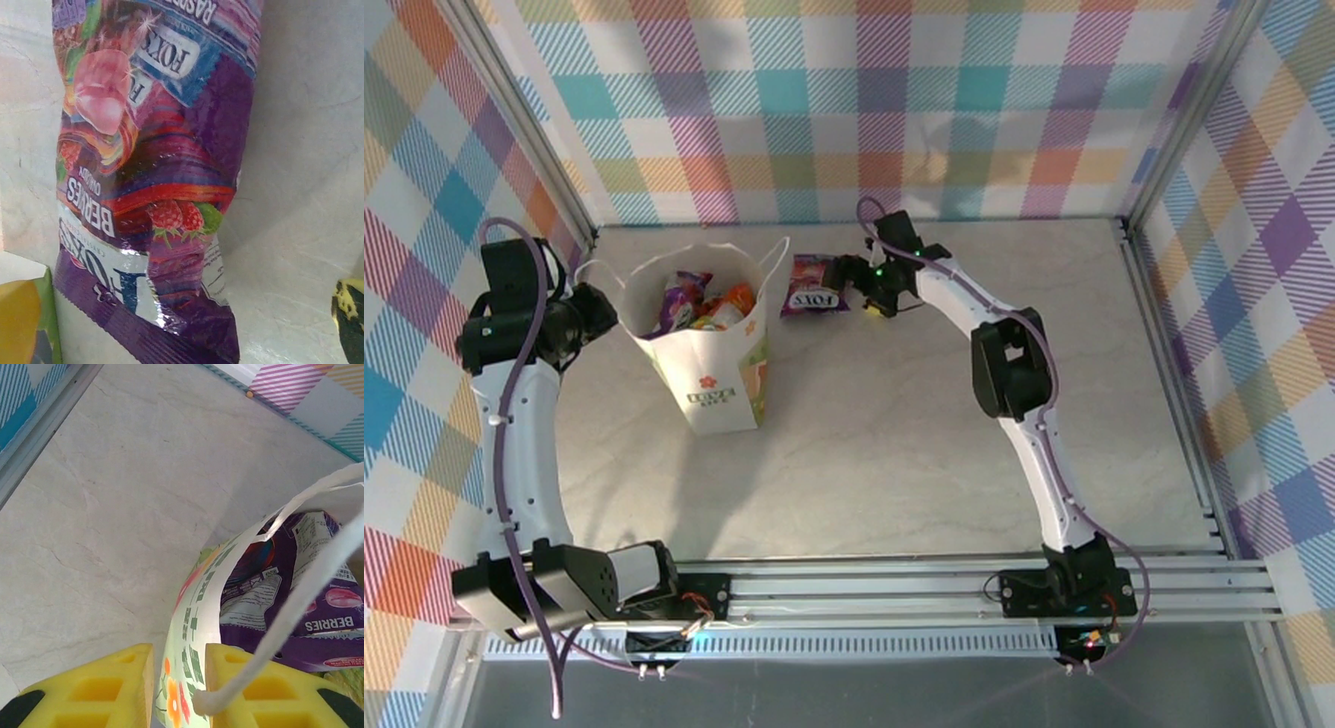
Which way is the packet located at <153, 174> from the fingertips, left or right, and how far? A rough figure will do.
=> Left: 1 cm
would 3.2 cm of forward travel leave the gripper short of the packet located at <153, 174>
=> No
